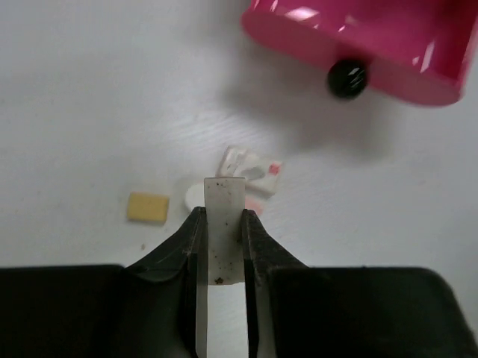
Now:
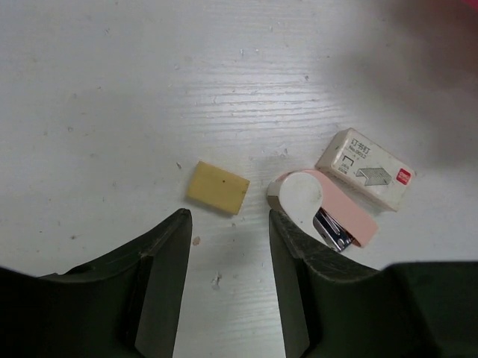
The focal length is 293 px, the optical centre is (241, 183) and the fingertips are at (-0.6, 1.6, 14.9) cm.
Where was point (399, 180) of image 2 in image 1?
[271, 172]
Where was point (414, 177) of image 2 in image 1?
[283, 167]
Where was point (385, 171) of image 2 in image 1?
[259, 169]
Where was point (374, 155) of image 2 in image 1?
[249, 160]
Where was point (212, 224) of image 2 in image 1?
[151, 233]
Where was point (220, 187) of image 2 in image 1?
[148, 206]
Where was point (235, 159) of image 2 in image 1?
[159, 184]
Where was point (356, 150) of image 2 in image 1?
[236, 159]
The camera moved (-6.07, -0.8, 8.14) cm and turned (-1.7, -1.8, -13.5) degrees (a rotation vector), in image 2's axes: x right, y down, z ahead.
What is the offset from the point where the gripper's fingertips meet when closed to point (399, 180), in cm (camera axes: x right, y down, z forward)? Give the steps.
Match in image 1: (271, 172)
Lens distortion: small
Without the rotation = (271, 172) rotated by (1.7, 1.8, 13.5) degrees = (283, 172)
Parallax in x = 283 - 399 = -116 px
Pixels from centre = 283 - 241 = 42 px
Depth = (focal length · move right - pixels from centre · move ahead) / parallax = (293 · (-6.07) - 42 · 8.14) / (-116) = (-1778.51 - 341.88) / (-116) = -2120.39 / (-116) = 18.3 cm
Right of the camera = (x - centre x) · depth / focal length = (399 - 241) · 18.3 / 293 = 9.9 cm
Down from the camera = (y - centre y) · depth / focal length = (180 - 183) · 18.3 / 293 = -0.2 cm
Offset = (right, down, depth) - fingertips = (9.9, -0.2, 18.3) - (-0.6, 1.6, 14.9) = (10.5, -1.8, 3.4) cm
If I closed now, would that point be between the fingertips? no
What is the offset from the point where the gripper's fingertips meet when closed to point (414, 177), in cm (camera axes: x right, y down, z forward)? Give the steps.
Match in image 1: (283, 167)
Lens distortion: small
Without the rotation = (283, 167) rotated by (1.7, 1.8, 13.5) degrees = (296, 170)
Parallax in x = 296 - 414 = -118 px
Pixels from centre = 296 - 241 = 55 px
Depth = (focal length · move right - pixels from centre · move ahead) / parallax = (293 · (-6.07) - 55 · 8.14) / (-118) = (-1778.51 - 447.7) / (-118) = -2226.21 / (-118) = 18.9 cm
Right of the camera = (x - centre x) · depth / focal length = (414 - 241) · 18.9 / 293 = 11.2 cm
Down from the camera = (y - centre y) · depth / focal length = (177 - 183) · 18.9 / 293 = -0.4 cm
Offset = (right, down, depth) - fingertips = (11.2, -0.4, 18.9) - (-0.6, 1.6, 14.9) = (11.8, -2.0, 4.0) cm
If I closed now, would that point be between the fingertips? no
